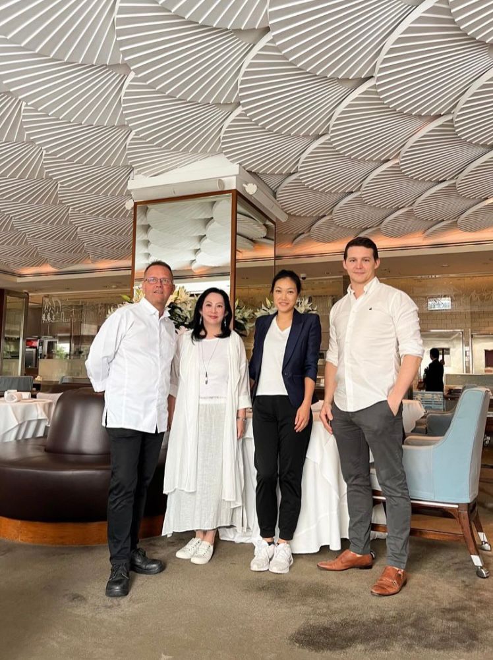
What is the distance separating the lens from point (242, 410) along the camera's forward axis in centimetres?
307

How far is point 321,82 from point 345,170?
5.63ft

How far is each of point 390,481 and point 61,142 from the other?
415 cm

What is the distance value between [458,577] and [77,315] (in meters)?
13.4

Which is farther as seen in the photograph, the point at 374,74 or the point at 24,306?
the point at 24,306

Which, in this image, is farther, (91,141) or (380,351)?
(91,141)

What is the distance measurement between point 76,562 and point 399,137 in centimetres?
419

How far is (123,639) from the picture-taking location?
201cm

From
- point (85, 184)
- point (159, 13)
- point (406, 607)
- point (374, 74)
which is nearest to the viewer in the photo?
point (406, 607)

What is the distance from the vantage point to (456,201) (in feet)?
20.9

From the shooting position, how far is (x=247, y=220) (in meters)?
5.68

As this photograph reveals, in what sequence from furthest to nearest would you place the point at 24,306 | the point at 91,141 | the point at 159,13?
the point at 24,306 > the point at 91,141 > the point at 159,13

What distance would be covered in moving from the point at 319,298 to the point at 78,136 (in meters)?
7.95

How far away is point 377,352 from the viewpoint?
266cm

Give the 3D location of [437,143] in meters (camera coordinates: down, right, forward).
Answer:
(-1.71, 1.75, 4.72)

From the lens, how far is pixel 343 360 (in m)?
2.80

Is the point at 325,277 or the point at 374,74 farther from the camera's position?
the point at 325,277

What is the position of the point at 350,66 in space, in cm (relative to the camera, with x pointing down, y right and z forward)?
(-179, 70, 351)

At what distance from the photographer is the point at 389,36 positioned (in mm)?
3219

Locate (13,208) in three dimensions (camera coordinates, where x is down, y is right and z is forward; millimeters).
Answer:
(-1624, -3104, 6898)

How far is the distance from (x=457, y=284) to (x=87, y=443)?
32.4 feet

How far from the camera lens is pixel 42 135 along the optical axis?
15.4ft

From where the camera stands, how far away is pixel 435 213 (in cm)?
681
